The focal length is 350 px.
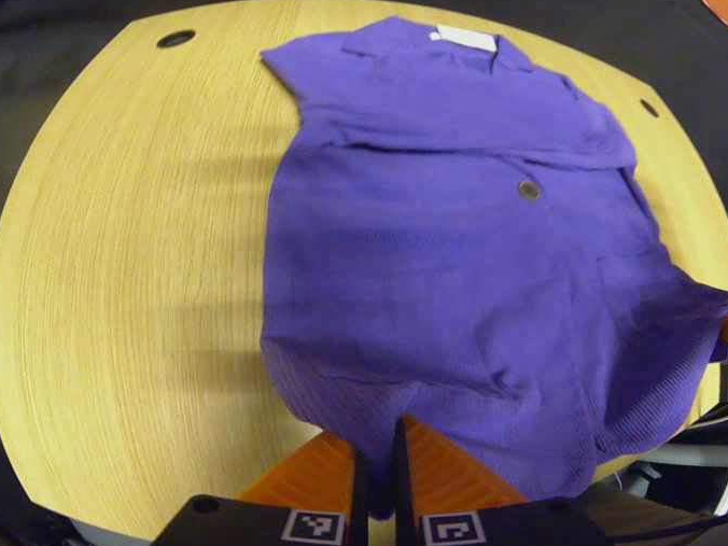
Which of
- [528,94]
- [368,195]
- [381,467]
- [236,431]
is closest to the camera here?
[381,467]

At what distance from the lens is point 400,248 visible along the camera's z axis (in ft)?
0.841

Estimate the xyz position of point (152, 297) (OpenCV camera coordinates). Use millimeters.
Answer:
(-160, 19, 224)

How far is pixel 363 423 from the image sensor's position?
13.5 cm

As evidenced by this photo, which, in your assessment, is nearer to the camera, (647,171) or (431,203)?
(431,203)

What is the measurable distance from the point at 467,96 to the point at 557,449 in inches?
15.83

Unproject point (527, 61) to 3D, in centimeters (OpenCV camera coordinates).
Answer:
(22.3, -34.2, 35.7)

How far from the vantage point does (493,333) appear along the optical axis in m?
0.238

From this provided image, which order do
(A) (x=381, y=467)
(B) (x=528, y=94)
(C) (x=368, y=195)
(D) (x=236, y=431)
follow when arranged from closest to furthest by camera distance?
1. (A) (x=381, y=467)
2. (D) (x=236, y=431)
3. (C) (x=368, y=195)
4. (B) (x=528, y=94)

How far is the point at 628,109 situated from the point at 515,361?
22.76 inches

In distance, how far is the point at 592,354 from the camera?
0.801 feet

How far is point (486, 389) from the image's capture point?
22.1 cm

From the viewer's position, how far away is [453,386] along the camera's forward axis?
217mm

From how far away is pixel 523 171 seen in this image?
302mm

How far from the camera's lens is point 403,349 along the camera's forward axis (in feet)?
0.743

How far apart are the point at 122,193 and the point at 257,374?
219mm

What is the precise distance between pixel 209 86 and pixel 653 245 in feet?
1.797

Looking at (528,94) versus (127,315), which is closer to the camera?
(127,315)

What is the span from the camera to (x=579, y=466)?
0.669ft

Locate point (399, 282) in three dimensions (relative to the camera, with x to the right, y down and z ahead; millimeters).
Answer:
(25, 8, 247)

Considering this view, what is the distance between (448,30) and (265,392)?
1.779ft

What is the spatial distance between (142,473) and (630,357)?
0.433 m
